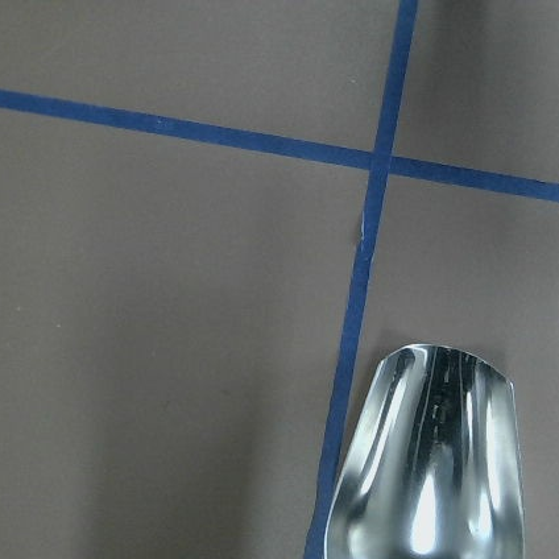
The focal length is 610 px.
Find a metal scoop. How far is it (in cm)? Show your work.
Location: (423, 528)
Edge pixels: (338, 488), (520, 488)
Size in pixels = 520 − 338 = 182 px
Physical size ≈ 9.5 cm
Distance from the camera = focal length × physical size ÷ size in pixels = 610 × 9.5 ÷ 182 = 31.8 cm
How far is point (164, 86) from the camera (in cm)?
33.6
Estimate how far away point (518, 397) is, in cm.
33.8
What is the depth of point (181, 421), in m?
0.336
